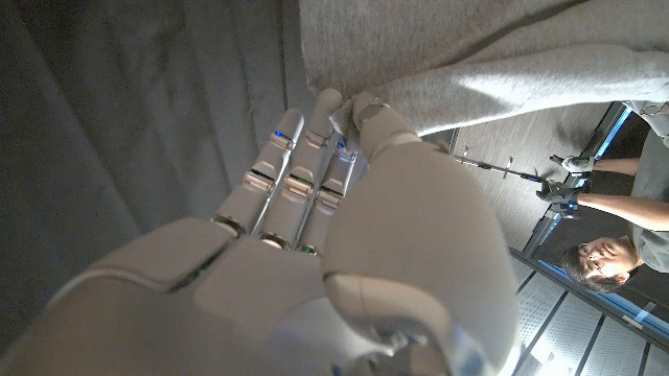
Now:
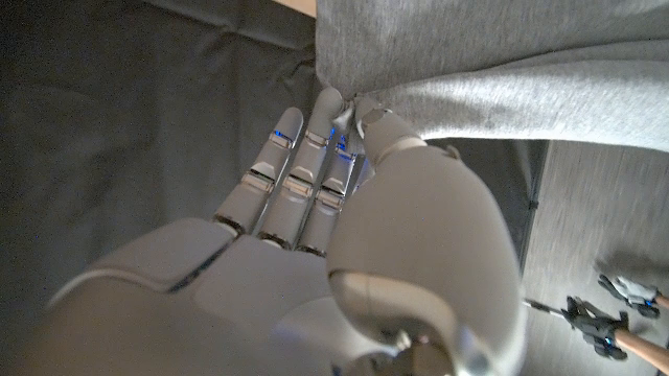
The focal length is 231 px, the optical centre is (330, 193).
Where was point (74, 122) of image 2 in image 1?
[144, 26]
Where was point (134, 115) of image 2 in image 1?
[173, 18]
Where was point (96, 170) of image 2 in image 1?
[162, 57]
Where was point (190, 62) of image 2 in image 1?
out of view
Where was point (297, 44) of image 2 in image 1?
out of view
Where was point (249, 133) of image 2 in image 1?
[241, 25]
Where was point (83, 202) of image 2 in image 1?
[160, 77]
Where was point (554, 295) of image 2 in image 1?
[496, 156]
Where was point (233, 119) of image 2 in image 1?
[229, 15]
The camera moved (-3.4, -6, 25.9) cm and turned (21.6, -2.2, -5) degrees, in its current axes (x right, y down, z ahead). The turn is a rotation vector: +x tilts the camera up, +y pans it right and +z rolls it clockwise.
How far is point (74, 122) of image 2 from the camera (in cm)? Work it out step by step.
In image 1: (144, 26)
Lens distortion: small, but non-square pixels can throw off triangulation
Depth ≈ 23.1 cm
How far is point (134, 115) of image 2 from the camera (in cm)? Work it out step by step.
In image 1: (173, 18)
Lens distortion: small, but non-square pixels can throw off triangulation
Depth ≈ 25.1 cm
